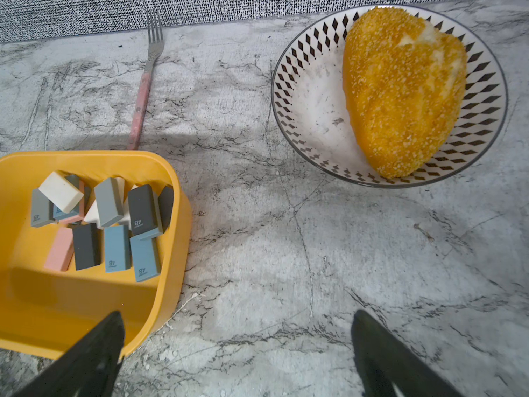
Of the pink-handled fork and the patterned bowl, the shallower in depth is the patterned bowl.
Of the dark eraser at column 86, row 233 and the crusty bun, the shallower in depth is the crusty bun.
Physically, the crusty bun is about 13.7 centimeters in length.
